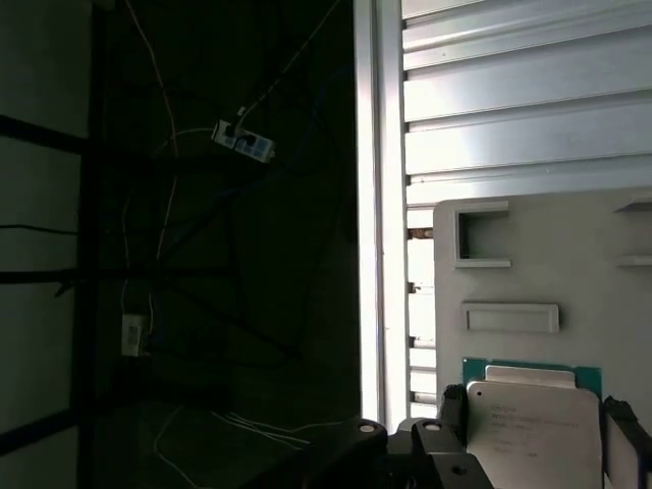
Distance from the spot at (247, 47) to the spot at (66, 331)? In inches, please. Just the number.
41.8
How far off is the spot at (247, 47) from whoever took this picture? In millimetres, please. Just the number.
1202
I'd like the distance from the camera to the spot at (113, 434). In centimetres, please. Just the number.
137.1
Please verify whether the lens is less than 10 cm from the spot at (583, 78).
nope
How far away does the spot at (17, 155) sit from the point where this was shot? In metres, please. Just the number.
1.123
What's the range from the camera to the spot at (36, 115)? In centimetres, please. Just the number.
117.8
